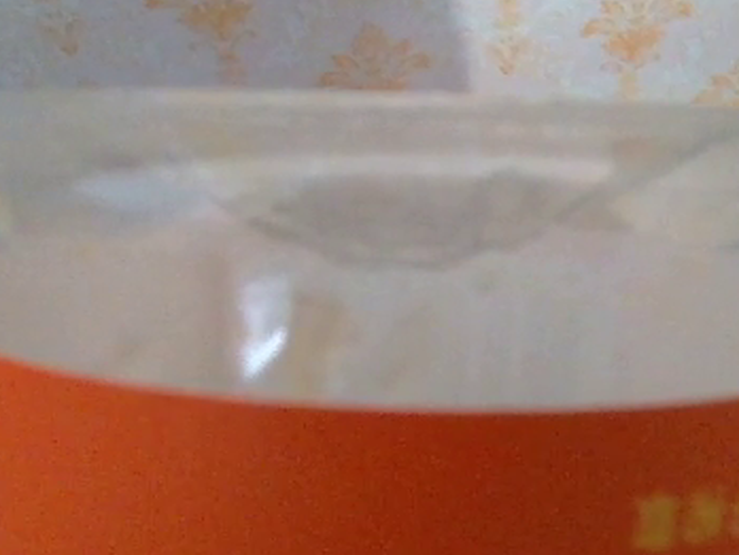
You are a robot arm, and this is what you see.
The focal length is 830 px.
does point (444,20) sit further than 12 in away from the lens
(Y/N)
Y

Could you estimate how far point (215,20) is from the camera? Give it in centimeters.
Approximately 41.0 cm

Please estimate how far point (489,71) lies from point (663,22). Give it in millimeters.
Approximately 96 mm

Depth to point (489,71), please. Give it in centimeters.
Approximately 45.5 cm

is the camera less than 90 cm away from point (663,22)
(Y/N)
Y

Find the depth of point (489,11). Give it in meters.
Approximately 0.429 m

